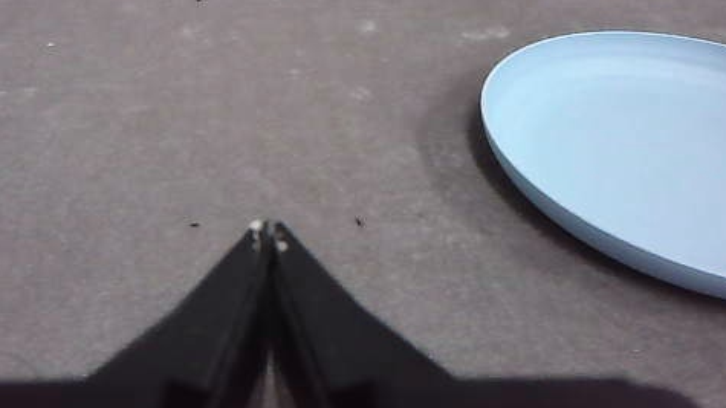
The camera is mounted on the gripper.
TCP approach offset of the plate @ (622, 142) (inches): 8.6
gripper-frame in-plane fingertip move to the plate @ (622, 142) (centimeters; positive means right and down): 17.7, 6.9
